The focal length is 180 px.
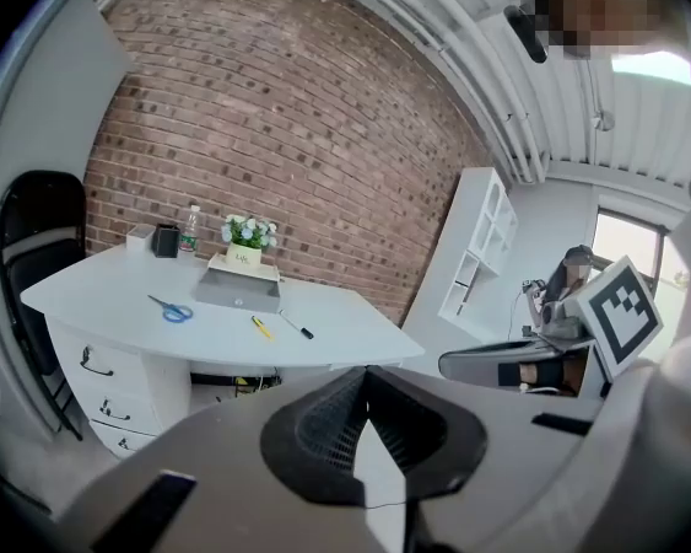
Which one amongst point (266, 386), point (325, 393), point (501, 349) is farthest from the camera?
point (266, 386)

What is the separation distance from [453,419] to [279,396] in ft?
0.23

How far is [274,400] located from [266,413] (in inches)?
0.42

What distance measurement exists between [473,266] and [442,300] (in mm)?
405

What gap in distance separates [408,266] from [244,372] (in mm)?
1292

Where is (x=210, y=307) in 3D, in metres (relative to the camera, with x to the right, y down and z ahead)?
(-0.373, 0.087, 0.454)

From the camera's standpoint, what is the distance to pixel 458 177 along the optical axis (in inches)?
50.24

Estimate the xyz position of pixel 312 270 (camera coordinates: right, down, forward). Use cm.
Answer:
(-18.4, -3.0, 102.5)

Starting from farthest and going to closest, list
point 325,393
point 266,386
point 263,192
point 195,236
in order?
point 266,386 → point 263,192 → point 195,236 → point 325,393

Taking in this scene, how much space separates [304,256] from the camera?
978 millimetres

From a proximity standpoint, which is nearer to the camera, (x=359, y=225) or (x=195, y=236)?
(x=195, y=236)

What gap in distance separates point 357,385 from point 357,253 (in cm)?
104.0

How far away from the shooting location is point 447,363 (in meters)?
0.15

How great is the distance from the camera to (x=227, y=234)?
0.55 metres

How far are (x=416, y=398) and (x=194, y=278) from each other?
29.31 inches

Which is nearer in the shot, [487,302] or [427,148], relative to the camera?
[427,148]

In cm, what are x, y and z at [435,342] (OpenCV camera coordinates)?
(63.2, 47.5, 119.5)

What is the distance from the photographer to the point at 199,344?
1.067ft

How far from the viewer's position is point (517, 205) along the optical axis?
1.57 m

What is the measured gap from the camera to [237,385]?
939 mm

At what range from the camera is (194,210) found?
56.7 centimetres

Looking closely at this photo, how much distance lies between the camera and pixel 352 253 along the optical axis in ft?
3.60

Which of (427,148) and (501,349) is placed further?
(427,148)
